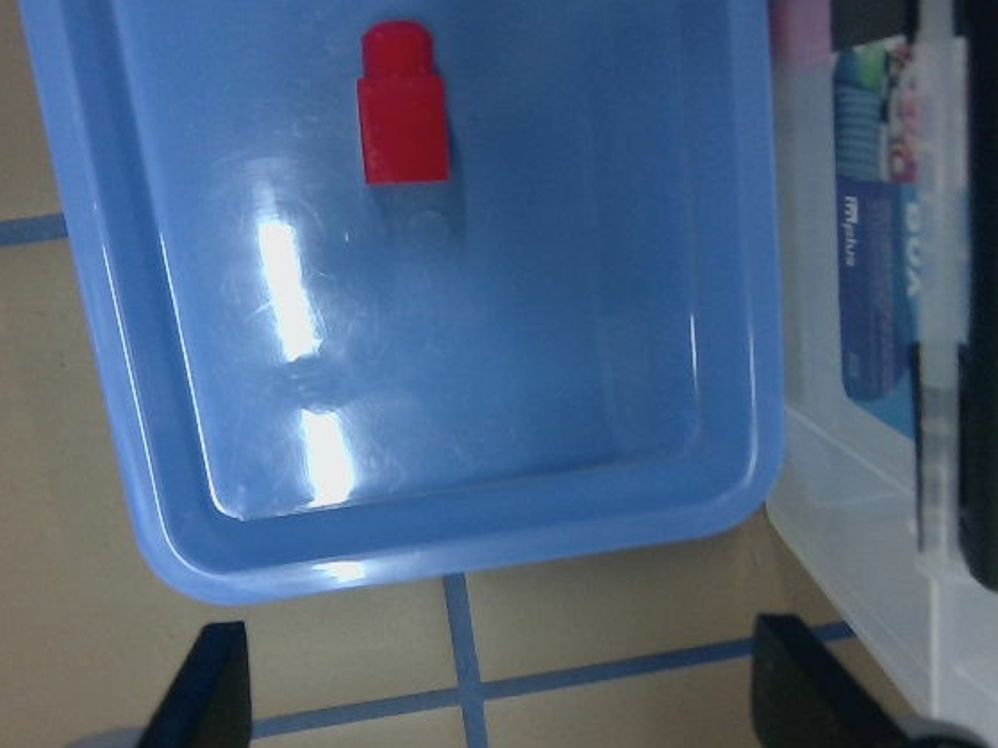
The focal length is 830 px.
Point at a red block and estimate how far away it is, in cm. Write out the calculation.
Position in the image: (400, 86)
Edge pixels: (395, 21), (407, 183)
Apparent size = sqrt((407 - 395)^2 + (183 - 21)^2) = 162 px
True size: about 5.9 cm
Distance = focal length * true size / apparent size = 830 * 5.9 / 162 = 30.2 cm
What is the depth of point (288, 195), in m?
0.328
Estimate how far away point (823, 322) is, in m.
0.283
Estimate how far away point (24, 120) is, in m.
0.315
